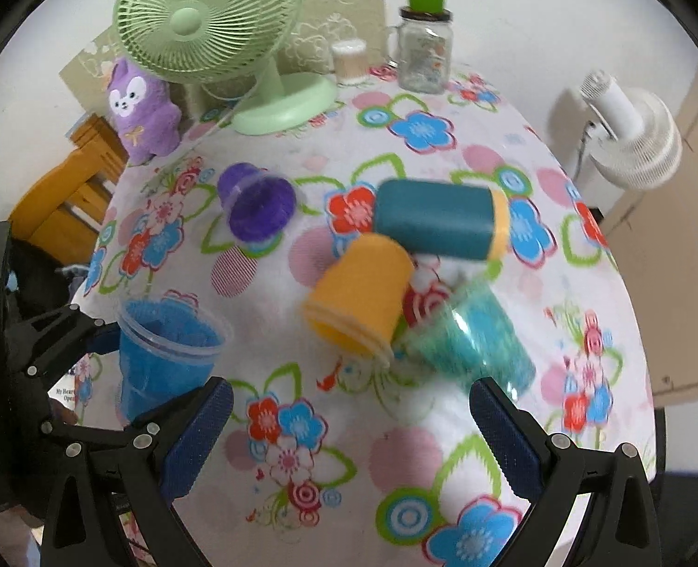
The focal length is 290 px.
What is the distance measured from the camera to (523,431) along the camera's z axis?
67 millimetres

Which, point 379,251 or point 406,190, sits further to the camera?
point 406,190

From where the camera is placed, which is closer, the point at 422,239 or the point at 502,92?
the point at 422,239

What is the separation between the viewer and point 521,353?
15.7 cm

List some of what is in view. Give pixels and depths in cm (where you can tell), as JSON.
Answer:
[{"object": "purple plush toy", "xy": [139, 111], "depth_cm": 30.6}, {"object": "orange cup", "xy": [360, 292], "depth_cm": 17.4}, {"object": "purple cup", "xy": [256, 204]}, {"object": "teal cup", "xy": [473, 343], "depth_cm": 15.4}, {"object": "small white container", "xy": [350, 62], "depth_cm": 35.0}, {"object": "white fan", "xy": [631, 130]}]

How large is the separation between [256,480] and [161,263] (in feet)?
0.862

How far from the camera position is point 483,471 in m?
0.169

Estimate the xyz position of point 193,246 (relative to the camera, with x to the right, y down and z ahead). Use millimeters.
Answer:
(-179, -44, 292)

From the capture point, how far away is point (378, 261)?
19.1 cm

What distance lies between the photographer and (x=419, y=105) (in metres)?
0.345

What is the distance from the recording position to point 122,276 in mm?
297

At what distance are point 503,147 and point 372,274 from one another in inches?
10.73

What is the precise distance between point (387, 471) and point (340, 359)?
0.097m

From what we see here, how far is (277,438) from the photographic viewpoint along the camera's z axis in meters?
0.202

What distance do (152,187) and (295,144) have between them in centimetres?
24.7

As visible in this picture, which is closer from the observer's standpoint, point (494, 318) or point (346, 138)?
point (494, 318)

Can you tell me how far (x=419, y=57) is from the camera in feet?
0.986

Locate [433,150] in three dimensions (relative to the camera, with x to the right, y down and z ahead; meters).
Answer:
(0.099, -0.157, 0.301)
